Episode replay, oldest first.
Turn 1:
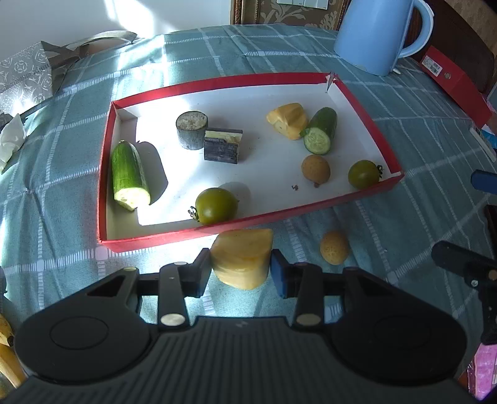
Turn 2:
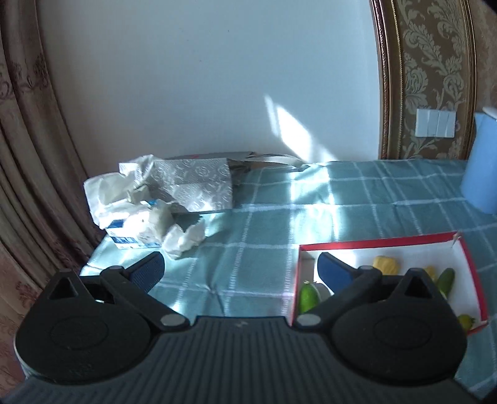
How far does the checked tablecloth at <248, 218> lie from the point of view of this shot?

Around 49.6 cm.

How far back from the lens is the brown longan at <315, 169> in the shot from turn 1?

Around 22.0 cm.

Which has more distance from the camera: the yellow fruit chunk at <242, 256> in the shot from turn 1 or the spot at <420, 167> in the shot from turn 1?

The spot at <420, 167> in the shot from turn 1.

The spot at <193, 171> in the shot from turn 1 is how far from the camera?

Around 23.3 cm.

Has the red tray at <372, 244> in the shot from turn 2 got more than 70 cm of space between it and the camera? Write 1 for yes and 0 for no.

0

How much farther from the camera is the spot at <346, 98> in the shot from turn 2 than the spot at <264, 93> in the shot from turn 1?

31.1 cm.

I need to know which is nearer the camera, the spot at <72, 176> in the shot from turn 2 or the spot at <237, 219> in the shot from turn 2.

The spot at <237, 219> in the shot from turn 2.

